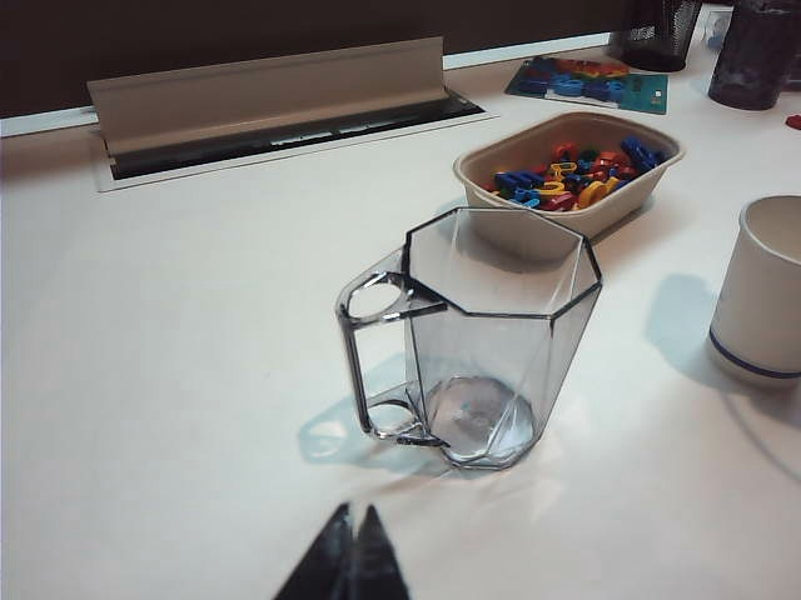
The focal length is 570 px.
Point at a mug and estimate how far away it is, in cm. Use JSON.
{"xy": [496, 286], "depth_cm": 27.1}
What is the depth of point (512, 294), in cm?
27.1
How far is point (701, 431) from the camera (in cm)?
29.0
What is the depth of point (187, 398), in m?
0.302
